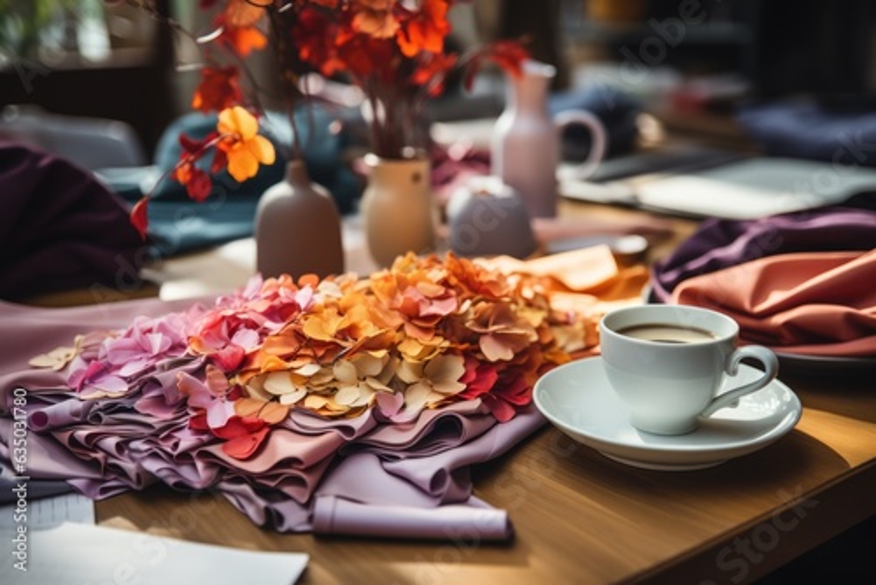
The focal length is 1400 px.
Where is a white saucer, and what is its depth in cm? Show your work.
Position in the image: (642, 449)
Edges: (536, 403), (792, 428)
Size in pixels = √((792 − 536)² + (428 − 403)²) = 257 px
True size ≈ 16.0 cm
Distance from the camera = focal length × true size / size in pixels = 1400 × 16.0 / 257 = 87.2 cm
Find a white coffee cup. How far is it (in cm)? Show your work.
Position in the image: (677, 365)
Edges: (601, 352), (775, 377)
Size in pixels = √((775 − 601)² + (377 − 352)²) = 176 px
True size ≈ 10.7 cm
Distance from the camera = focal length × true size / size in pixels = 1400 × 10.7 / 176 = 85.1 cm
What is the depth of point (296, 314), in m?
0.924
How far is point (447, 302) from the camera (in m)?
0.925
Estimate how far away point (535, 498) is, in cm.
83.3
